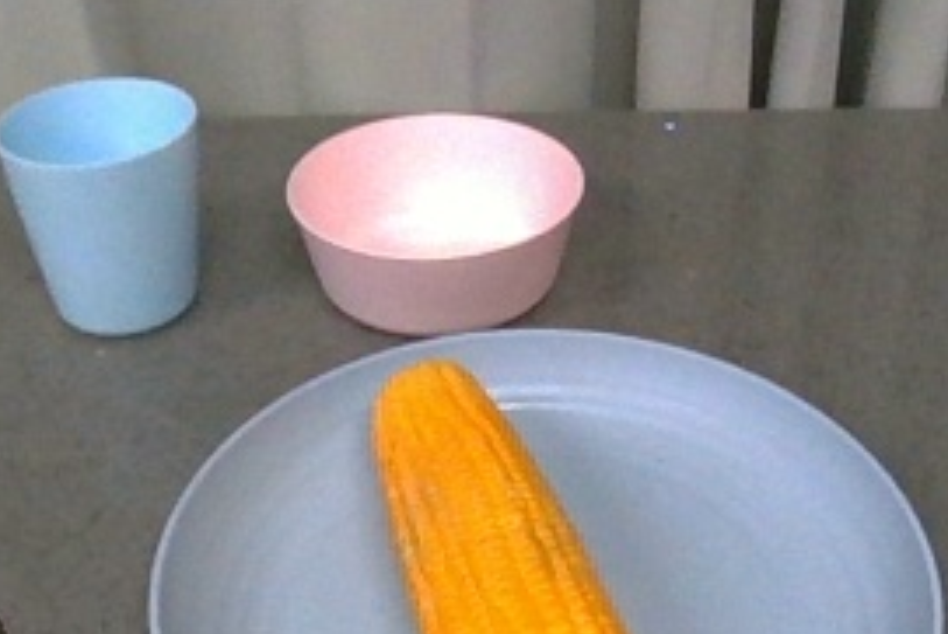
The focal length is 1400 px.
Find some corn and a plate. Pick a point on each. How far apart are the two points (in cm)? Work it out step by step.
Corn: at (505, 569), depth ≈ 37.3 cm
Plate: at (753, 614), depth ≈ 41.6 cm
Offset across the image ≈ 7.8 cm
Depth offset = 41.6 - 37.3 = 4.3 cm
Total distance = sqrt(offset across the image^2 + depth offset^2) = sqrt(7.8^2 + 4.3^2) = 8.9 cm
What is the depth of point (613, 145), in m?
0.706
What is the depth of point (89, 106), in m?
0.575
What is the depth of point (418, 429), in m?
0.433
